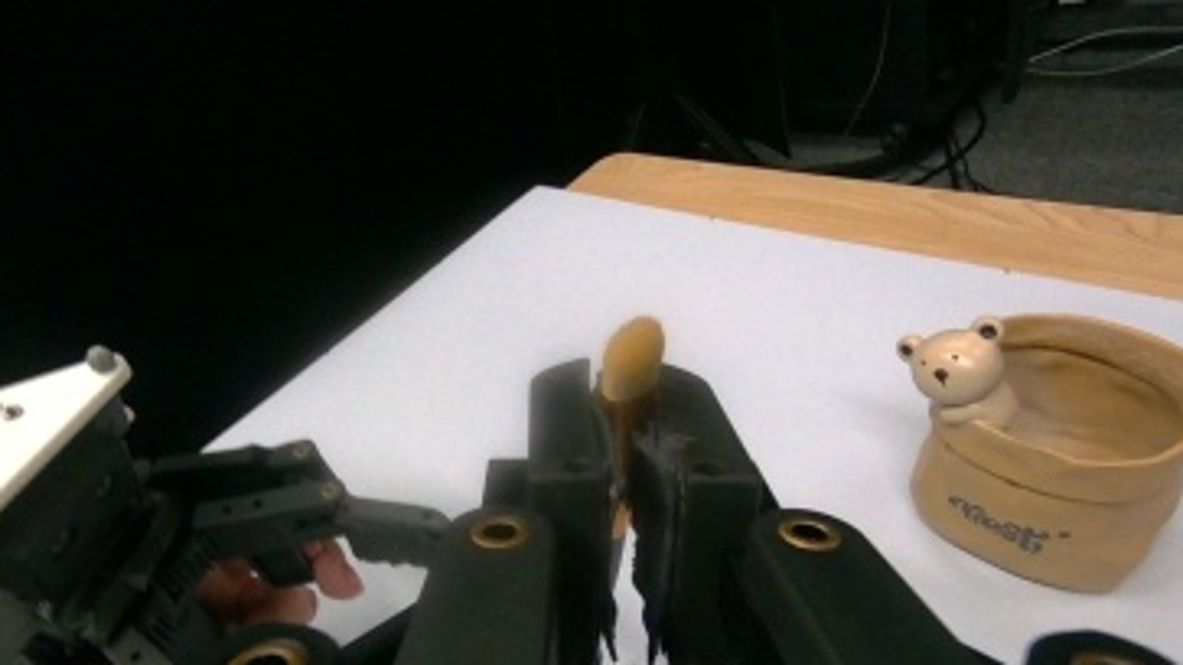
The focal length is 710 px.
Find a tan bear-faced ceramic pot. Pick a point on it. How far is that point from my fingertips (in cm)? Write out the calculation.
Where the fingertips would meet: pixel (599, 432), depth: about 11.2 cm
Tan bear-faced ceramic pot: pixel (1051, 487), depth: about 22.7 cm
Ahead = object depth - fingertip depth = 22.7 - 11.2 = 11.5 cm
Right of the fingertips: about 15.5 cm
Down from the fingertips: about 2.5 cm
Total distance = sqrt(ahead^2 + right^2 + down^2) = sqrt(11.5^2 + 15.5^2 + 2.5^2) = 19.5 cm
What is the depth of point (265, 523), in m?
0.222
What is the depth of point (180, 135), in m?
0.729
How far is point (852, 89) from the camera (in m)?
1.516
